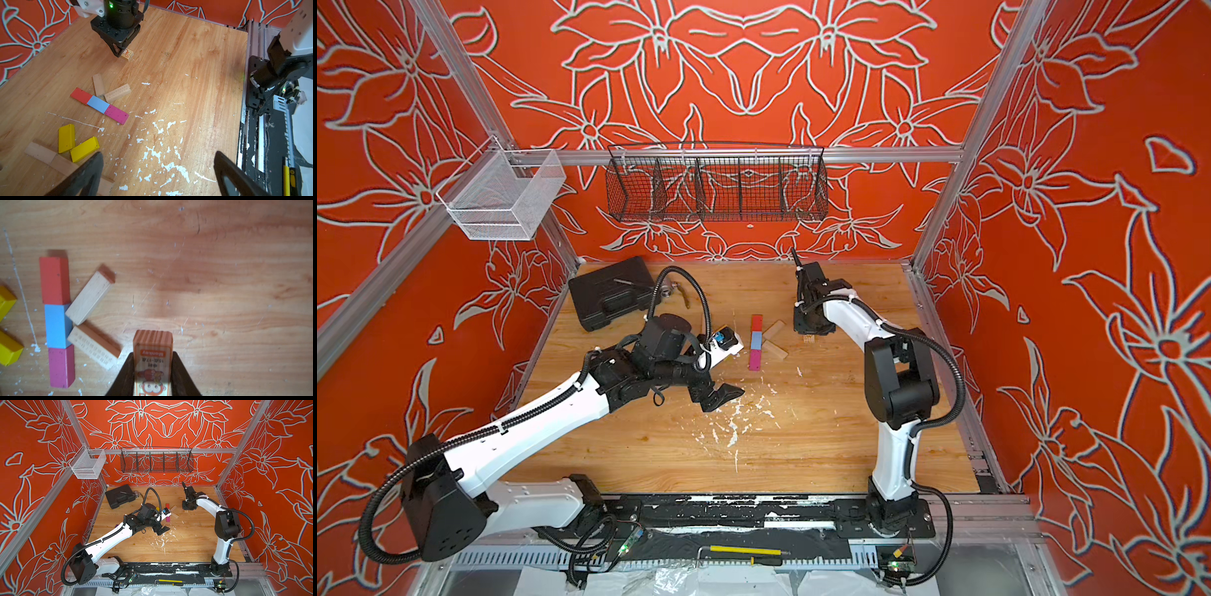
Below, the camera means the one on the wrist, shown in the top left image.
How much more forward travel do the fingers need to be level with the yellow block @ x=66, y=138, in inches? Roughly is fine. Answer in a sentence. The remaining forward travel before the fingers are even with the yellow block @ x=66, y=138 is 5 in.
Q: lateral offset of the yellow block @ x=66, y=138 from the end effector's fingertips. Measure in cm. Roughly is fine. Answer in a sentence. With respect to the gripper tips, the lateral displacement of the yellow block @ x=66, y=138 is 23 cm to the left.
